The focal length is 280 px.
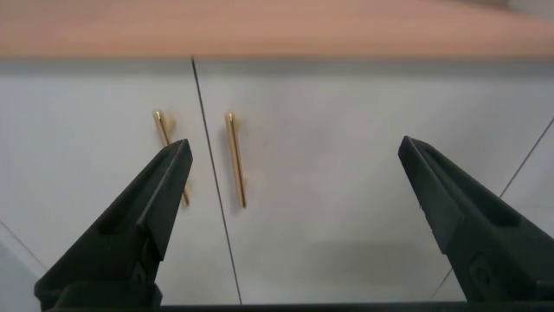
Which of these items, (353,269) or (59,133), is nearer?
(59,133)

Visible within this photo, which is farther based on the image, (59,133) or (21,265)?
(21,265)

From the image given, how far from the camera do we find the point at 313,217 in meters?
0.43

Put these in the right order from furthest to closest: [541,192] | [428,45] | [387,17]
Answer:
1. [541,192]
2. [387,17]
3. [428,45]

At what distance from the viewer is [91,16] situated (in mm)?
329

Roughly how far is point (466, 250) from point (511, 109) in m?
0.31

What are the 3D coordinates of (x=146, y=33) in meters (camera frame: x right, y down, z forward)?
(-0.124, -0.119, 0.262)

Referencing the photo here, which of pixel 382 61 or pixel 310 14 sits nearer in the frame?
pixel 382 61

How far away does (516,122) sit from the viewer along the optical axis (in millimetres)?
313

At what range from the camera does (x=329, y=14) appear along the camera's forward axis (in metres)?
0.33

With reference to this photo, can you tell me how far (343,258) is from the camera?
0.51 m

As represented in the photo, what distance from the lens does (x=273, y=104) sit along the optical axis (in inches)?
12.03

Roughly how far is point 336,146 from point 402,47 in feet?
0.43

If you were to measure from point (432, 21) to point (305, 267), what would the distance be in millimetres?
446

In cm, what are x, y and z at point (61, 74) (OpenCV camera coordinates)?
(-22.7, -8.9, 28.8)

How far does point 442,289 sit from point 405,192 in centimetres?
33.0

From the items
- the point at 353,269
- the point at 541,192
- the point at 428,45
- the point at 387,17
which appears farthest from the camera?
the point at 353,269

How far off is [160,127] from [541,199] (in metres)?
0.53

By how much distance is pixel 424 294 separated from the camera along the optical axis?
598mm

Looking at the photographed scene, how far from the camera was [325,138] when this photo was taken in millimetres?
334

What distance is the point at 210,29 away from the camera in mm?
271

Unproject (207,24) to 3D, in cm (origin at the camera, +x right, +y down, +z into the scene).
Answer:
(-7.3, -14.0, 28.7)

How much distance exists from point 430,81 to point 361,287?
1.519 feet
